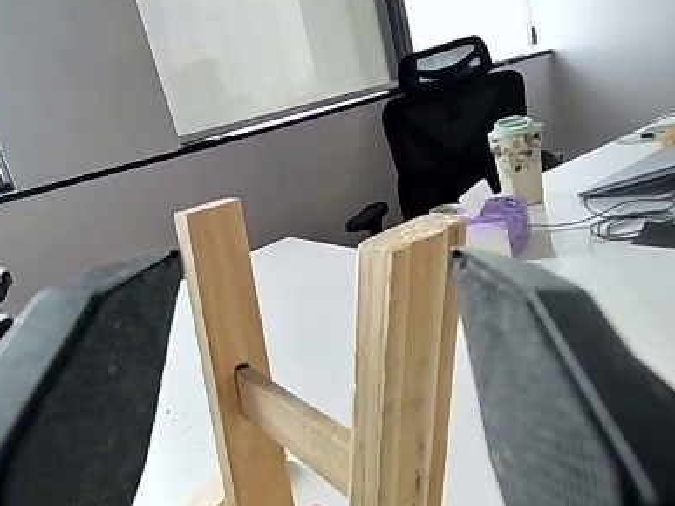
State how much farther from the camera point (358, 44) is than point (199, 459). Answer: Roughly 1.624 metres farther from the camera.
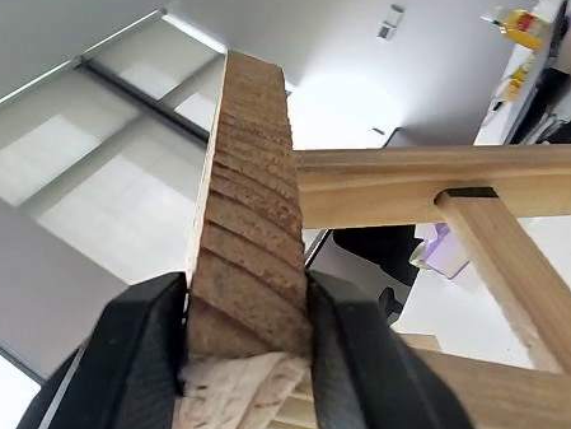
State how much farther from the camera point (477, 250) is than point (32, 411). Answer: Roughly 0.113 metres farther from the camera.
